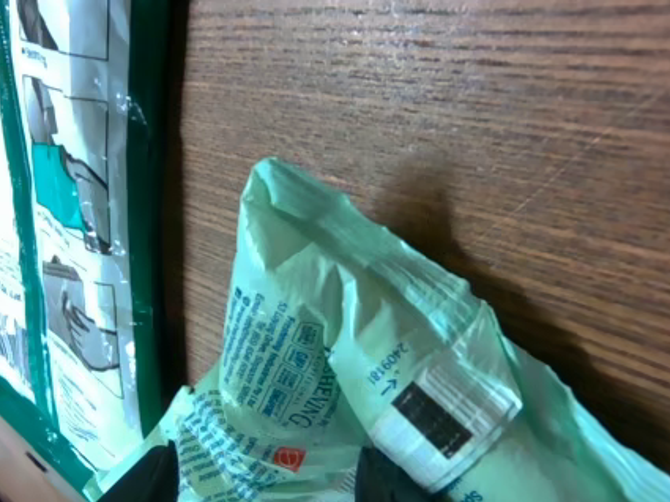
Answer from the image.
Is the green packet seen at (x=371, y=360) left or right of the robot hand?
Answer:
right
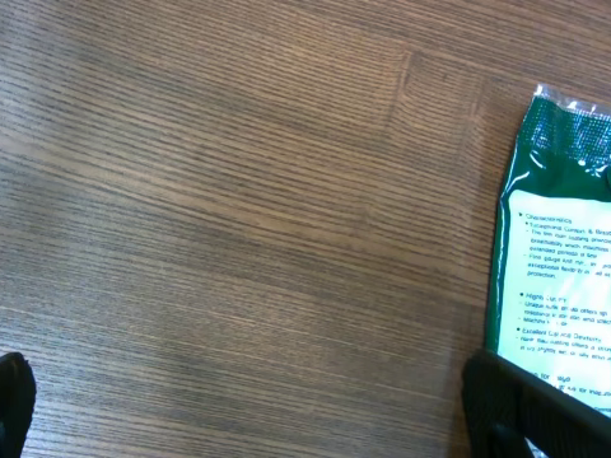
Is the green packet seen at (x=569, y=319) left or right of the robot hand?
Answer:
right
